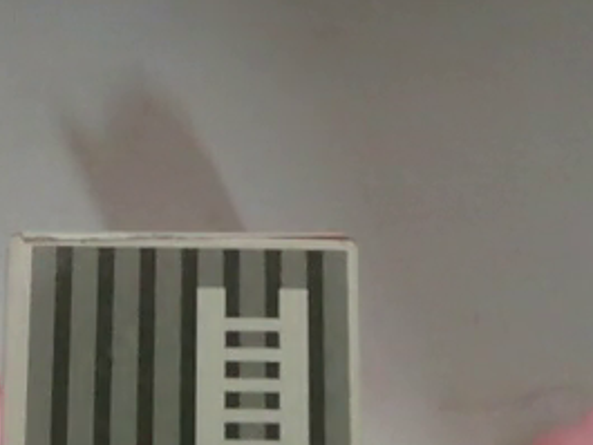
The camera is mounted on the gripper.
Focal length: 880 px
- Compute the depth of the blocky toy located at 182,437 in camera coordinates.
- 63 millimeters
- Work out whether point 218,356 or point 484,309 is the more distant one.
- point 484,309
- What's the distance to point 184,74 from the camera position?
- 260 millimeters
- Tell me how far into the scene point 323,90 sits, measured from the camera.
- 263 millimeters
- How far is it from the blocky toy located at 182,437 over to point 50,166?
- 196 millimeters
- Distance of point 303,41 relative to point 184,74?
- 37 millimeters
